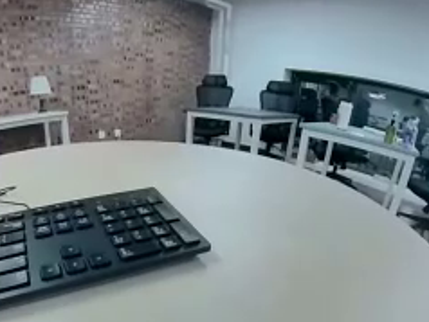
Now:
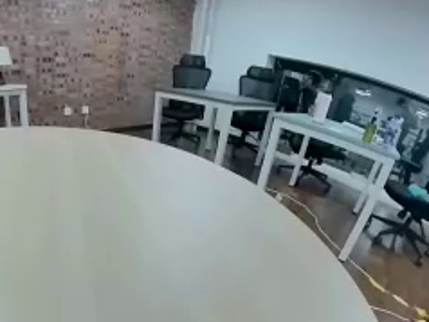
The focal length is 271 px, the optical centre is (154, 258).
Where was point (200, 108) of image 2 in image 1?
[226, 124]
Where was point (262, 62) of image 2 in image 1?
[280, 76]
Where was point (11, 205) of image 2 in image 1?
[178, 185]
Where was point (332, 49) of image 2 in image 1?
[345, 58]
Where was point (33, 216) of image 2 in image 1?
[201, 190]
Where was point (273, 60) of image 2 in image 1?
[289, 73]
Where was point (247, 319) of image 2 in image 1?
[355, 231]
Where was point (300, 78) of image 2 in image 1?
[316, 88]
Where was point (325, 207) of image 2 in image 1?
hidden
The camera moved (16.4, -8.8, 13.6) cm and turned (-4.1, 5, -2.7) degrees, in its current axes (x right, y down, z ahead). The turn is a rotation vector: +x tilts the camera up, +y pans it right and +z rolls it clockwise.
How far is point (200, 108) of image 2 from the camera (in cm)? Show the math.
Same point in image 1: (226, 124)
Lens distortion: too large to triangulate
Depth ≈ 326.6 cm
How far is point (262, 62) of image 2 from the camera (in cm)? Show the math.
Same point in image 1: (280, 76)
Lens distortion: too large to triangulate
Depth ≈ 316.4 cm
